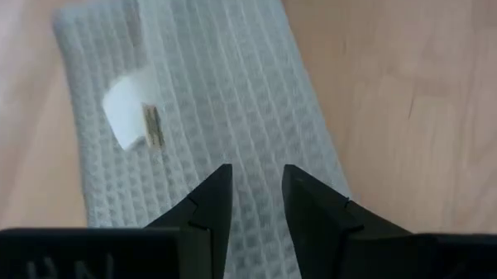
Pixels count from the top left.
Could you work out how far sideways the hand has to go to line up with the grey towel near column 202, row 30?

left: 2.8 centimeters

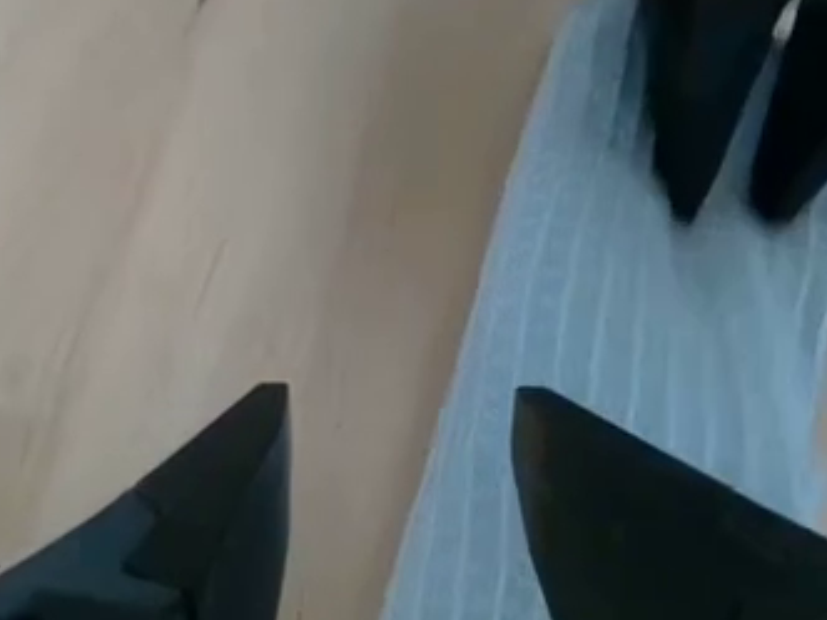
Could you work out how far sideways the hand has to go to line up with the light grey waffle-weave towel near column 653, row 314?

right: 7.2 centimeters

